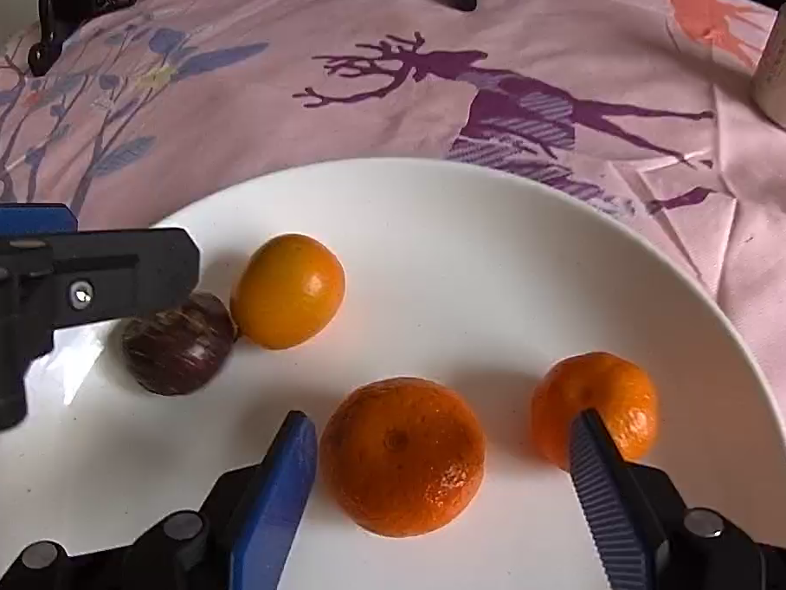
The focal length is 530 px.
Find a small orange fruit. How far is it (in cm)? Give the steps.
Pixel: (402, 449)
Edges: (363, 386), (447, 524)
Size in the image = √((447 − 363)² + (524 − 386)²) = 162 px
True size ≈ 4.3 cm
Distance from the camera = focal length × true size ÷ size in the image = 530 × 4.3 ÷ 162 = 14.1 cm
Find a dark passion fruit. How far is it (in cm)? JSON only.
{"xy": [172, 351], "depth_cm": 15.7}
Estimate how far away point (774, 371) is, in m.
0.185
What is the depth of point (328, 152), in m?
0.247
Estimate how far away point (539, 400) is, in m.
0.152
